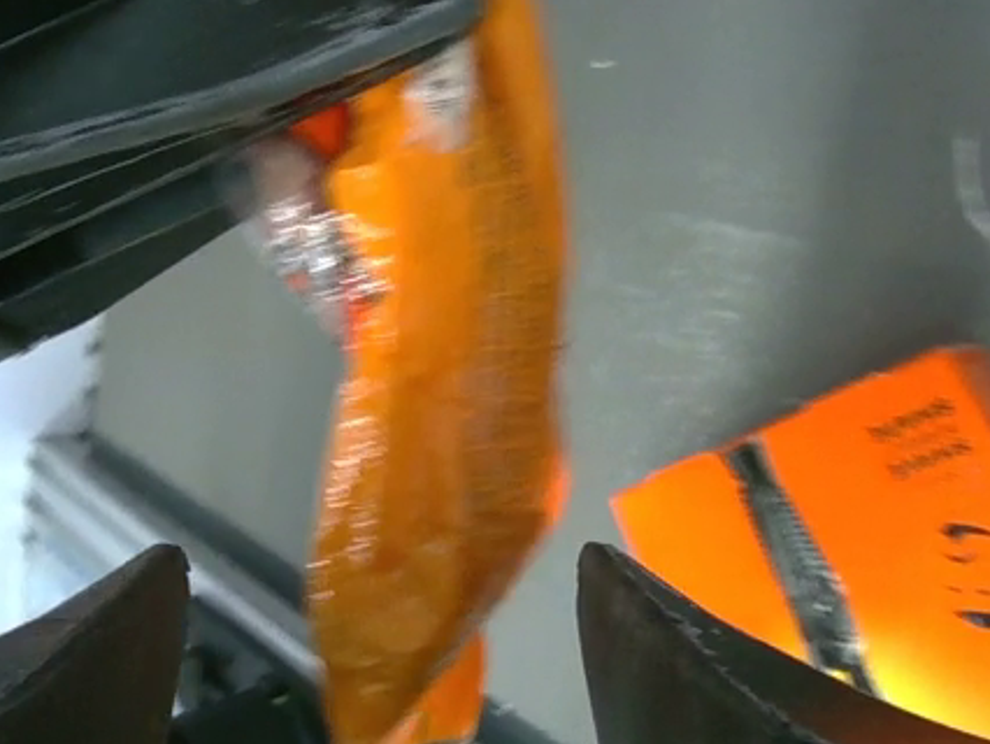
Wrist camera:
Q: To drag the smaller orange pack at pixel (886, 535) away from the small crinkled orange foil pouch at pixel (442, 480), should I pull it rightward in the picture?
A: Yes
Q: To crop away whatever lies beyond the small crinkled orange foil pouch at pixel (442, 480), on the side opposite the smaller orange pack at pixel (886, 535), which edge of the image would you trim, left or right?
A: Left
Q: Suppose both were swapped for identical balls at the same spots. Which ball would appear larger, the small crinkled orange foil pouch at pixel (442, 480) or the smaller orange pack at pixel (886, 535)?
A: The small crinkled orange foil pouch
